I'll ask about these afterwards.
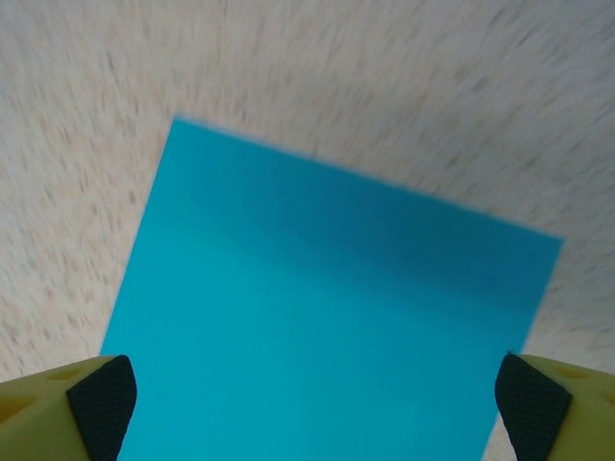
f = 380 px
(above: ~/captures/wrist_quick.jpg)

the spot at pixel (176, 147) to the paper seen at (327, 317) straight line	4.6 inches
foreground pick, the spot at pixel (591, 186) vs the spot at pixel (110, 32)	the spot at pixel (591, 186)
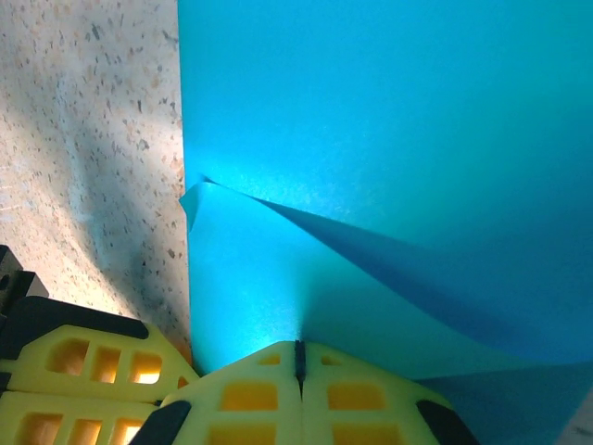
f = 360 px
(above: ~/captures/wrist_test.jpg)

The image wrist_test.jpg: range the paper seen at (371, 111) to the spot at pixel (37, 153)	7.4 inches
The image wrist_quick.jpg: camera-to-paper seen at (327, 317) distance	7.2 inches
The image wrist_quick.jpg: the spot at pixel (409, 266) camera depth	6.9 inches
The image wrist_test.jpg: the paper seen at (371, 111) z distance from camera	2.5 inches
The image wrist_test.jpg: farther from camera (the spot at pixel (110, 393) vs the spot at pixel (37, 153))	the spot at pixel (37, 153)
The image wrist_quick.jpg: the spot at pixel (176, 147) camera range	7.6 inches
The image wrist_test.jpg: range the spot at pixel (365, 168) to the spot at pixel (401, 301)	1.1 inches
